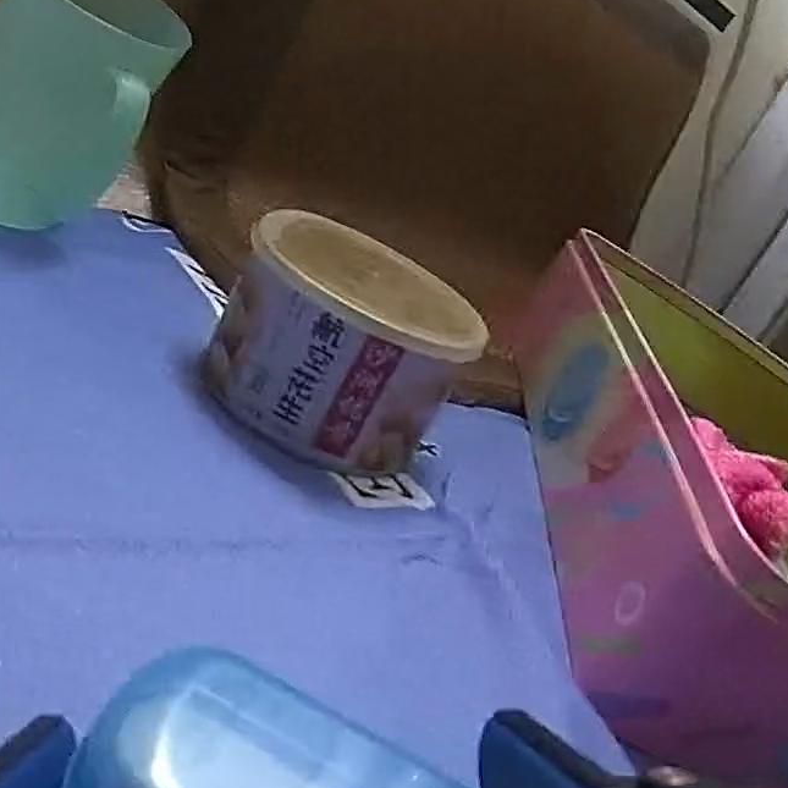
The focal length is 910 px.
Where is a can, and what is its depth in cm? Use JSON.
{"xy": [341, 364], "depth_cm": 26.8}
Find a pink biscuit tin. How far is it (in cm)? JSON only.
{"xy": [695, 659], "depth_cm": 23.0}
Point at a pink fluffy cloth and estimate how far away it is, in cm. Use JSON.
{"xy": [765, 492], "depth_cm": 26.3}
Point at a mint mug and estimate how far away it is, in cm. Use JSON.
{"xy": [50, 86], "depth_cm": 29.5}
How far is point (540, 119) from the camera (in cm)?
49.4
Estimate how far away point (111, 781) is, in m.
0.118
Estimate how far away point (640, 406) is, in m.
0.295
